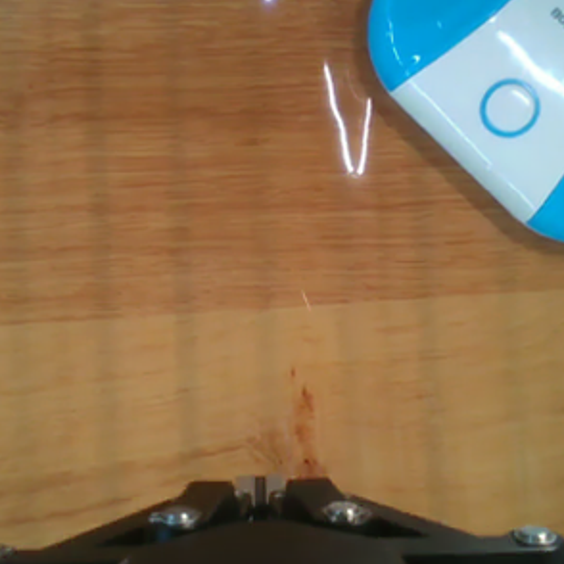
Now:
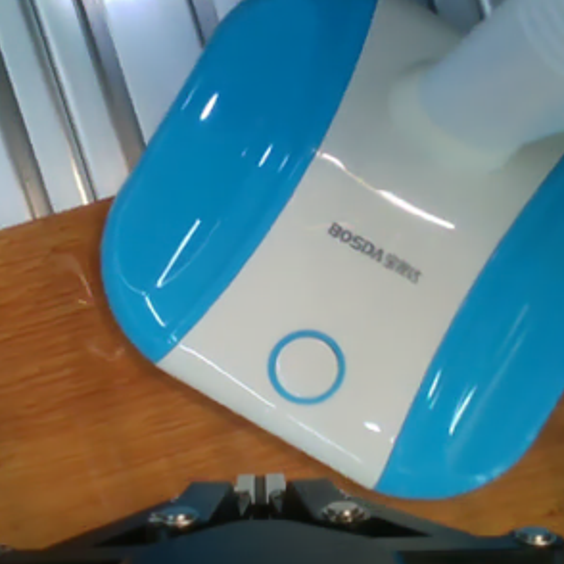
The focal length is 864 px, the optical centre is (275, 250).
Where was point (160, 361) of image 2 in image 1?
[393, 91]
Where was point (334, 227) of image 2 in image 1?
[556, 11]
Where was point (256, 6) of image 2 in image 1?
out of view
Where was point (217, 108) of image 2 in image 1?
out of view
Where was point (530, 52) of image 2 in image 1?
out of view
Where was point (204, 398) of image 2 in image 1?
[413, 135]
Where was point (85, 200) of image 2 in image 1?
out of view
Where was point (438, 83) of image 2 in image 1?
out of view
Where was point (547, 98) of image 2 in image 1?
out of view
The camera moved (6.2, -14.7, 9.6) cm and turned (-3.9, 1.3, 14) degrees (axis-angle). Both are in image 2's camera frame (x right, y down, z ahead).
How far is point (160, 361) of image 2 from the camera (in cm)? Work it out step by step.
Same point in image 1: (393, 91)
Lens distortion: small
With the camera's turn undone = (393, 91) rotated by (3.9, -1.3, -14) degrees = (325, 8)
Parallax in y = 8 - 361 = -353 px
Pixels from centre = 8 - 250 = -242 px
Depth = (focal length * move down - pixels from centre * move ahead) / parallax = (864 * (-14.7) - (-242) * 9.6) / (-353) = (-12700.8 - (-2323.2)) / (-353) = -10377.6 / (-353) = 29.4 cm
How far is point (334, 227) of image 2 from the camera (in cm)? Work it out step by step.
Same point in image 1: (556, 11)
Lens distortion: small
With the camera's turn undone = (556, 11) rotated by (3.9, -1.3, -14) degrees = (467, -112)
Parallax in y = -112 - 227 = -339 px
Pixels from centre = -112 - 250 = -362 px
Depth = (focal length * move down - pixels from centre * move ahead) / parallax = (864 * (-14.7) - (-362) * 9.6) / (-339) = (-12700.8 - (-3475.2)) / (-339) = -9225.6 / (-339) = 27.2 cm
